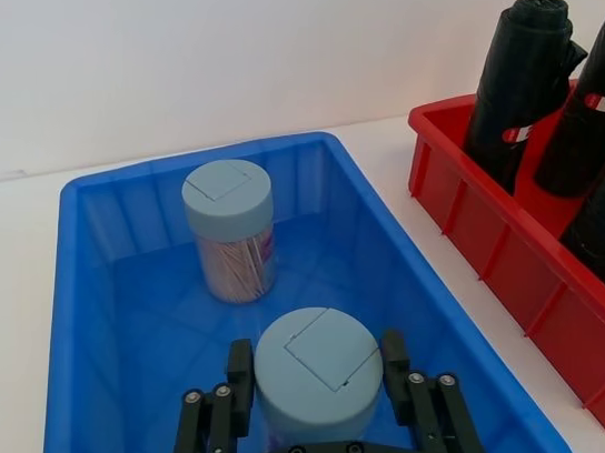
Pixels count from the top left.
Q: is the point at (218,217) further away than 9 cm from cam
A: yes
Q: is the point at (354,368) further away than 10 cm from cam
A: yes
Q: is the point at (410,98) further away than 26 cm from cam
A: yes
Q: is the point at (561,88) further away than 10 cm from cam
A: yes
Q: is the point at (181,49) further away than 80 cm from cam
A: no
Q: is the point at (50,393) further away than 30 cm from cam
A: no
